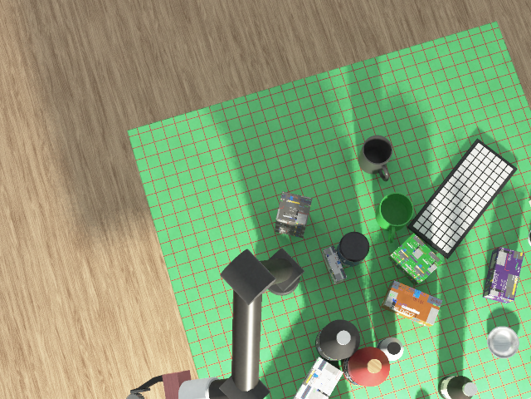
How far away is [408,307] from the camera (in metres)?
2.216

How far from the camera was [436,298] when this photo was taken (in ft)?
7.288

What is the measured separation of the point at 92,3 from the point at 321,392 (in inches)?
67.02

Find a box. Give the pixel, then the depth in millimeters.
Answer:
[333, 264], 2243 millimeters

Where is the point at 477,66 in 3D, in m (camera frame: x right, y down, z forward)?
(0.565, -0.355, 2.418)

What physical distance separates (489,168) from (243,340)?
0.961 metres

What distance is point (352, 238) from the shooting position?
221.4cm

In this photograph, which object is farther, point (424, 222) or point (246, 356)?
point (424, 222)

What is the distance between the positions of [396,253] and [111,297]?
1158mm

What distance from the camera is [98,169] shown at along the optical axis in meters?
3.076

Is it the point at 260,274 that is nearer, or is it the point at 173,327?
the point at 260,274

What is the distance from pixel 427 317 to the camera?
2.212 metres

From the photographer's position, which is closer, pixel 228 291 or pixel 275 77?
pixel 228 291

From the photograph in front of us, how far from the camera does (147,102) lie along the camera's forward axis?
10.246ft

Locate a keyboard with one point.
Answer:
(462,198)

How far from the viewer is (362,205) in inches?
92.22

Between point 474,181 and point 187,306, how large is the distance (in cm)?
80.1

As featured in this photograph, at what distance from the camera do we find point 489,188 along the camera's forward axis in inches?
92.06

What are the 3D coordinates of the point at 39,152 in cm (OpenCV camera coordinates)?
(-76.9, -15.9, 308.7)
